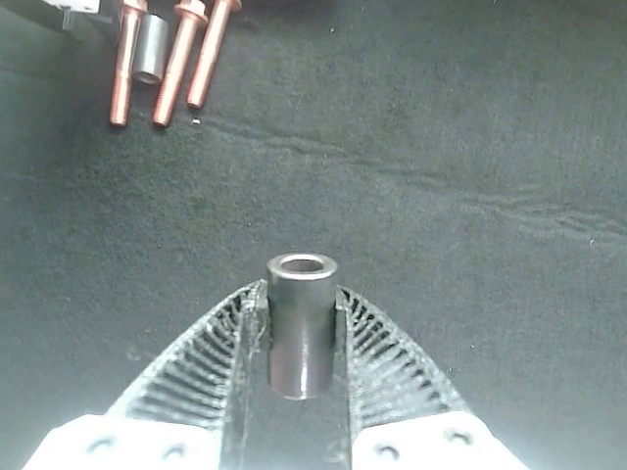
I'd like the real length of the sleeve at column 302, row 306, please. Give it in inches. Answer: 1.6in.
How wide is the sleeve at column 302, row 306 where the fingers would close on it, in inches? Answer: 0.7in.
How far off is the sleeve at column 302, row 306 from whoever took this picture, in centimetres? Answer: 12.0cm.
